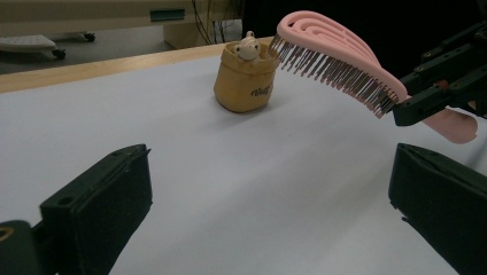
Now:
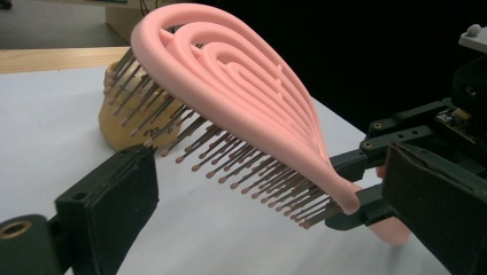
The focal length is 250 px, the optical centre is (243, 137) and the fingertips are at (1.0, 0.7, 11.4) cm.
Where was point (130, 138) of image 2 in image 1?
[242, 97]
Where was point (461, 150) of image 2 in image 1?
out of view
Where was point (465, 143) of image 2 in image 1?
out of view
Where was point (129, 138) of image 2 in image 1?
[242, 97]
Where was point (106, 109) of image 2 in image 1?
[223, 78]
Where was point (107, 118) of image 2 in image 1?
[223, 84]
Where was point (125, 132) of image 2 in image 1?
[240, 92]
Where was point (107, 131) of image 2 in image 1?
[224, 95]
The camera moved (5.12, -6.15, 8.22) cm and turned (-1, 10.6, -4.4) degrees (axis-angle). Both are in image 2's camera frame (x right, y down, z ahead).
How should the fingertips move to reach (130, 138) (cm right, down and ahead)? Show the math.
Same point in image 1: (242, 97)
Lens distortion: small
Without the rotation = (242, 97) rotated by (1, -10.6, 4.4) degrees = (198, 90)
Disparity in x = 198 - 130 = 68 px
Pixels from centre = 198 - 243 = -45 px
Depth = (focal length * move right - pixels from centre * move ahead) / disparity = (250 * 5.12 - (-45) * 8.22) / 68 = (1280 - (-369.9)) / 68 = 1649.9 / 68 = 24.3 cm
Right of the camera ~ -11.1 cm
Down from the camera ~ 0.0 cm
Offset = (right, down, depth) - fingertips = (-11.1, 0.0, 24.3) - (1.0, 0.7, 11.4) = (-12.1, -0.7, 12.9) cm
Would the fingertips close on that exact spot? no
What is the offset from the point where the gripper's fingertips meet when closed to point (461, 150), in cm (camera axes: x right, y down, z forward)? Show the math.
Same point in image 1: out of view, so can't triangulate
Depth by eye ~ 16.4 cm
Right of the camera = (x - centre x) * depth / focal length = (461 - 243) * 16.4 / 250 = 14.3 cm
Down from the camera = (y - centre y) * depth / focal length = (150 - 137) * 16.4 / 250 = 0.9 cm
Offset = (right, down, depth) - fingertips = (14.3, 0.9, 16.4) - (1.0, 0.7, 11.4) = (13.3, 0.2, 5.0) cm
Would the fingertips close on that exact spot? no
